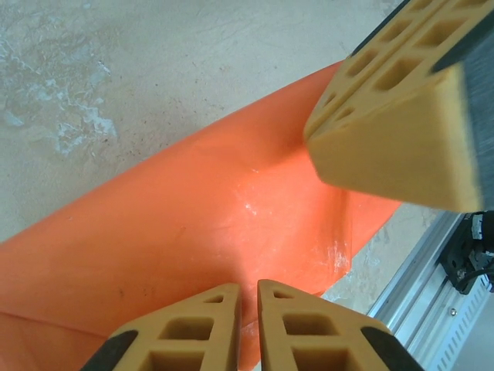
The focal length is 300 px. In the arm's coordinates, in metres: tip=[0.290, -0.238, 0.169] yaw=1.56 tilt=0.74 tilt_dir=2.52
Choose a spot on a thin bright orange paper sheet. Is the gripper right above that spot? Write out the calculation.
Thin bright orange paper sheet: pixel (177, 232)
Where the gripper would land: (246, 293)
Offset right in the picture ≈ -0.022 m
Offset up in the picture ≈ 0.019 m
Picture right, in the arm's axes = (cos(yaw), sin(yaw)) = (cos(1.56), sin(1.56)) = (0.011, 1.000)
Picture up, in the arm's axes = (-sin(yaw), cos(yaw)) = (-1.000, 0.011)
Move = offset right × picture right + offset up × picture up = -0.022 × (0.011, 1.000) + 0.019 × (-1.000, 0.011) = (-0.019, -0.022) m
Target = tip + move = (0.290, -0.238) + (-0.019, -0.022) = (0.271, -0.260) m
Distance to move = √((-0.019)² + (-0.022)²) = 0.029 m
Lined up (within 0.02 m)? 0.029 ≥ 0.02, so no
